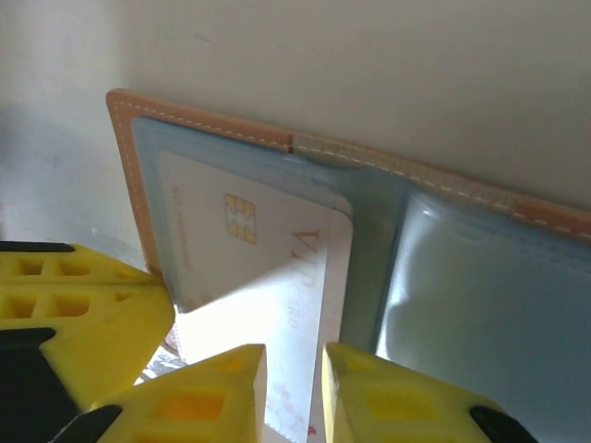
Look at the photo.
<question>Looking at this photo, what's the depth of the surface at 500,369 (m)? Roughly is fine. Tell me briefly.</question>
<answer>The z-distance from the camera to the surface at 500,369 is 0.07 m.</answer>
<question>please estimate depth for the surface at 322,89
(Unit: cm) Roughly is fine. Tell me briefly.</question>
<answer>The surface at 322,89 has a depth from the camera of 8 cm.</answer>
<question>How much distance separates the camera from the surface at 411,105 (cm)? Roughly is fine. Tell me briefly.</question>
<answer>The depth of the surface at 411,105 is 7 cm.</answer>
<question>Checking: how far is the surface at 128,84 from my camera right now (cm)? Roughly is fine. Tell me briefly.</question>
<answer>The surface at 128,84 sits 11 cm from the camera.</answer>
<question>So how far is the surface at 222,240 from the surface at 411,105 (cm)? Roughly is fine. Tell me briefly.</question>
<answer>Straight-line distance, the surface at 222,240 to the surface at 411,105: 5 cm.</answer>
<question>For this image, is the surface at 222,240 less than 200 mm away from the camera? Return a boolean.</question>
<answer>true</answer>
